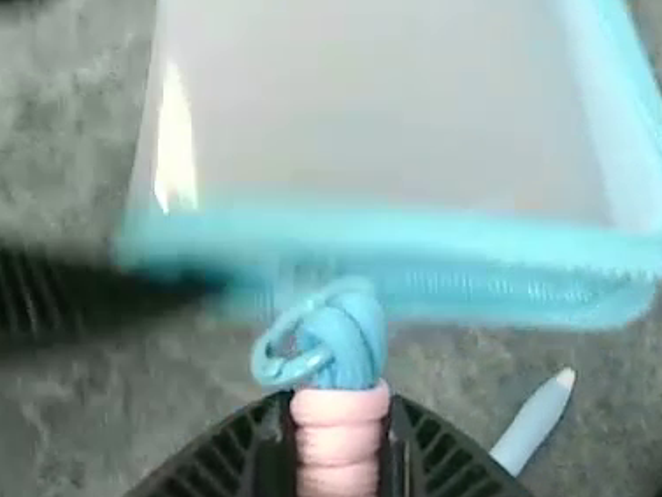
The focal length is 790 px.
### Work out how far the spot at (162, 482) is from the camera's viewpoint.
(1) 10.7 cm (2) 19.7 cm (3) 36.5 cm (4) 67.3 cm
1

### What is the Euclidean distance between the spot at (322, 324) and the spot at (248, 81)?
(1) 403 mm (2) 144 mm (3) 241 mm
2

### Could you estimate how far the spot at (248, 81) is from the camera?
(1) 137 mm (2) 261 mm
2

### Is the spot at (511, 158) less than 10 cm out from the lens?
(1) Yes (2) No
2

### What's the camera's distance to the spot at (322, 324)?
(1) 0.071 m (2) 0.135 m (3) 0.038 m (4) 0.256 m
2

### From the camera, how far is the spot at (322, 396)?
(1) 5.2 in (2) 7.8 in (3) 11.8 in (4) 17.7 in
1

